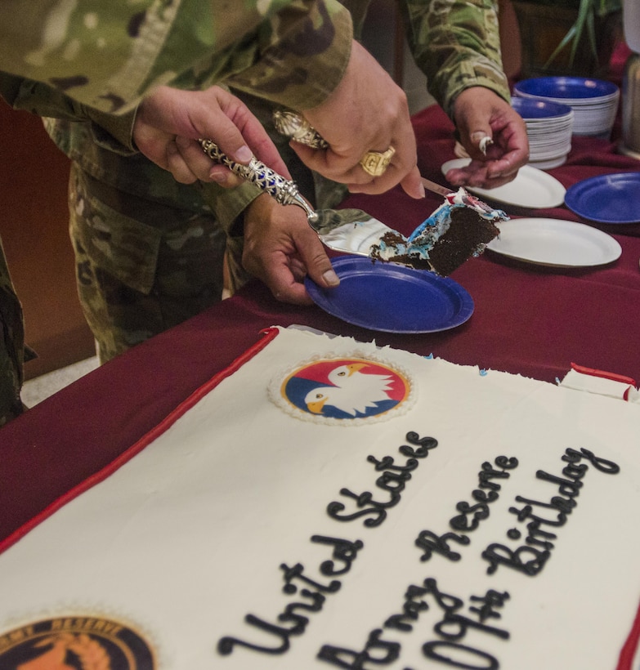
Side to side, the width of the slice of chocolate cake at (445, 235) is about 5.9 centimeters.
